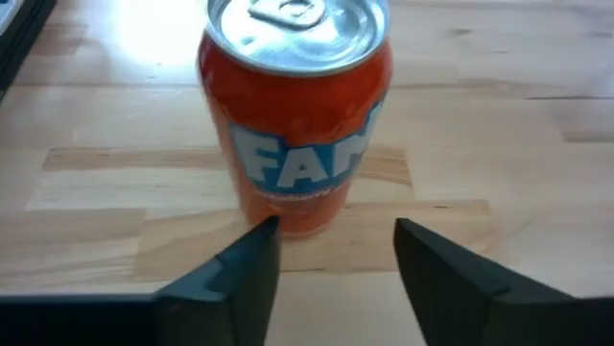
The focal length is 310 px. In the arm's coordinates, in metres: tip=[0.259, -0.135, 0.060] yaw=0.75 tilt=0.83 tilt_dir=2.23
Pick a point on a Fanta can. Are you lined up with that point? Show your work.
Fanta can: pixel (298, 106)
Spot straight below the gripper: (315, 270)
Offset right in the picture ≈ -0.016 m
Offset up in the picture ≈ 0.025 m
Picture right, in the arm's axes = (cos(yaw), sin(yaw)) = (cos(0.75), sin(0.75)) = (0.732, 0.682)
Picture up, in the arm's axes = (-sin(yaw), cos(yaw)) = (-0.682, 0.732)
Move = offset right * picture right + offset up * picture up = -0.016 * (0.732, 0.682) + 0.025 * (-0.682, 0.732) = (-0.029, 0.007) m
New position = tip + move = (0.259, -0.135) + (-0.029, 0.007) = (0.230, -0.128) m
Length of the move = sqrt((-0.029)^2 + 0.007^2) = 0.030 m
Lined up (within 0.02 m)? 0.030 >= 0.02, so no
